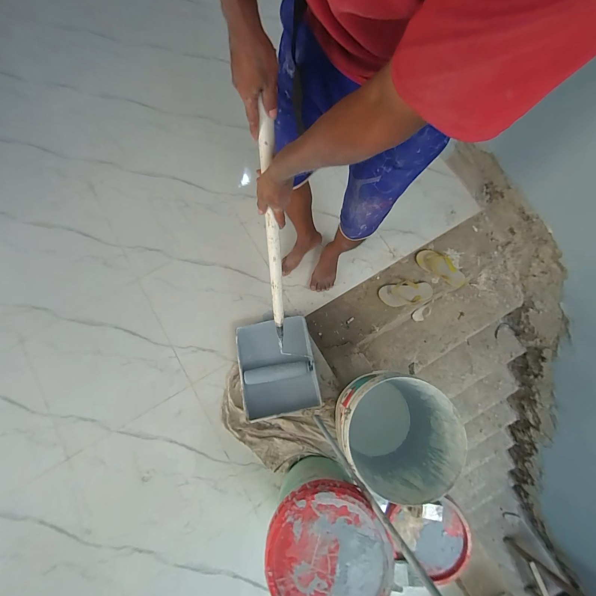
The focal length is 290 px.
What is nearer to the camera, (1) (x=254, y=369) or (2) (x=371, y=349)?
(1) (x=254, y=369)

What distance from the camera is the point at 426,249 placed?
1.286m

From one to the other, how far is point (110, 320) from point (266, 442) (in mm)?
755

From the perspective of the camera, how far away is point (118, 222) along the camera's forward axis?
4.091 ft

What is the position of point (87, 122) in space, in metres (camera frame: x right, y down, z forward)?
(-1.063, -0.884, 1.461)

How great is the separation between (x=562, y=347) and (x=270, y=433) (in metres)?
1.325

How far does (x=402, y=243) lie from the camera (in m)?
1.263

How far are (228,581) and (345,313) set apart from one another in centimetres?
102.1

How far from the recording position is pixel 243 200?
1.325m

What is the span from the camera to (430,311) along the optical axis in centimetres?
136.0

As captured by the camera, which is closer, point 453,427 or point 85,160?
point 453,427

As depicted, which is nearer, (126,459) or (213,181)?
(126,459)

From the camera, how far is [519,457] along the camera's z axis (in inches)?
85.28

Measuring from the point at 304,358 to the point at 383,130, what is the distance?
2.847ft

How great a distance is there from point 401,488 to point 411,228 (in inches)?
38.61

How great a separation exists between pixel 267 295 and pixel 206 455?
0.646 m

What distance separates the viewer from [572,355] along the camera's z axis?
1.258m

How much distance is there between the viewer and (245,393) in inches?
41.36

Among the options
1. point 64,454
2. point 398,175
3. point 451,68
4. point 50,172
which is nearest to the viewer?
point 451,68

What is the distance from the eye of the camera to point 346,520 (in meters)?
0.716

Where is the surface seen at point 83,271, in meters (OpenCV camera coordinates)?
(-0.878, -0.109, 1.184)

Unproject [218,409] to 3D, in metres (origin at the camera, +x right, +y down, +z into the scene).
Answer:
(-0.302, 0.422, 1.100)

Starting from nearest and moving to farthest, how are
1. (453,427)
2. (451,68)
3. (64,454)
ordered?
1. (451,68)
2. (453,427)
3. (64,454)
